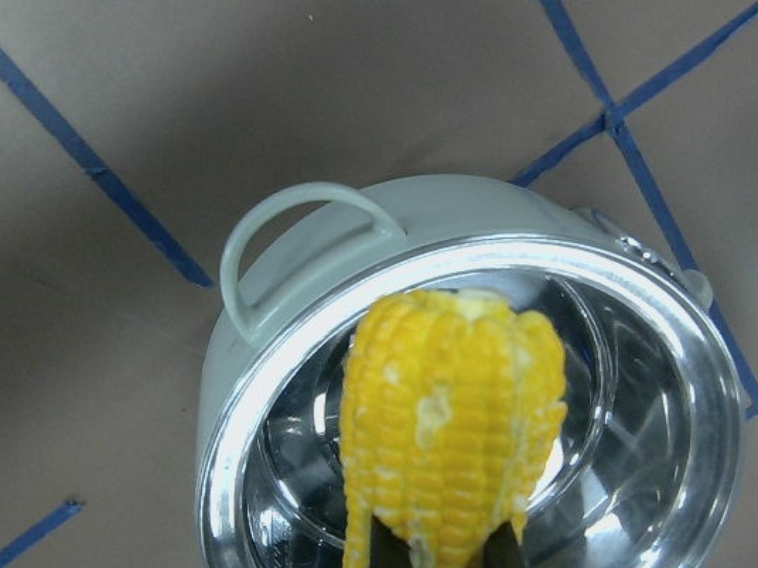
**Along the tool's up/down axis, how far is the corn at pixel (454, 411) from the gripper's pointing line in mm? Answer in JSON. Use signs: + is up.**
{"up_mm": 42}

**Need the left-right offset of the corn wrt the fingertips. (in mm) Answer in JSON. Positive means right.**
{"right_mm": 1}

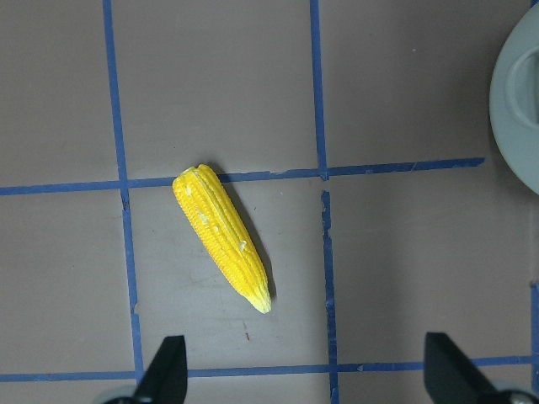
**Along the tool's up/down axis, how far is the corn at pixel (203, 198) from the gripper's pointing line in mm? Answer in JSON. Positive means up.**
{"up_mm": 34}

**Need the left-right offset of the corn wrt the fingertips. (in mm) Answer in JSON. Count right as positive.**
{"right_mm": -88}

